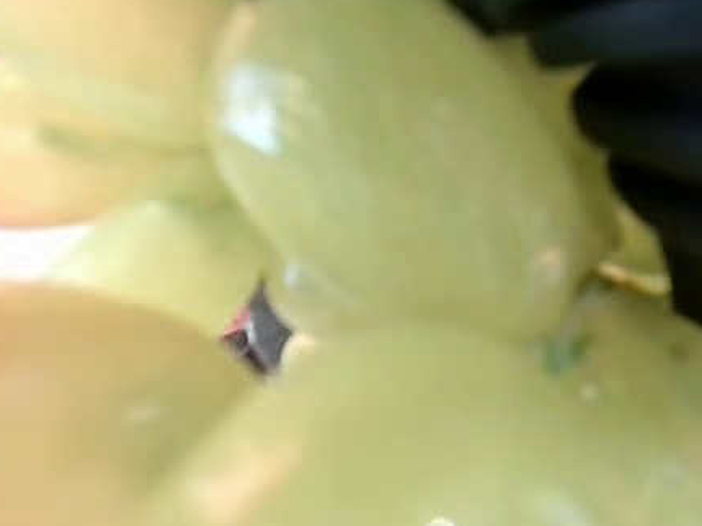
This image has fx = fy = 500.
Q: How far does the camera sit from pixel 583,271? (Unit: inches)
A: 3.0 inches
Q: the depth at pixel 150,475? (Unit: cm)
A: 7.3 centimetres
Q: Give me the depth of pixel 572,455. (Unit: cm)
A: 6.7 centimetres
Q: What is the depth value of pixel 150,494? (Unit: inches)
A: 2.8 inches
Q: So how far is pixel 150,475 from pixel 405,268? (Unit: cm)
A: 4.6 centimetres
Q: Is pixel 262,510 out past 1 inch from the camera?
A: Yes
